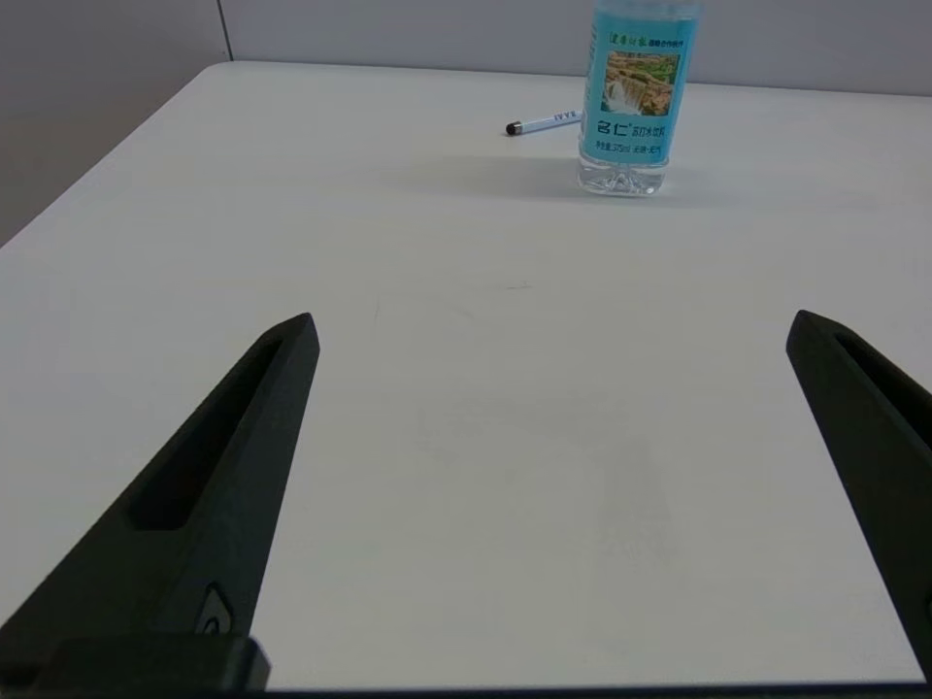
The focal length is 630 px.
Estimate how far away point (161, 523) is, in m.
0.08
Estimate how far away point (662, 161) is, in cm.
39.4
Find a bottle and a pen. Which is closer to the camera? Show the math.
Bottle: at (641, 27), depth ≈ 33.7 cm
Pen: at (532, 127), depth ≈ 47.8 cm
Comparison: 33.7 < 47.8
Closer to the camera: bottle
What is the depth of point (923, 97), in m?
0.59
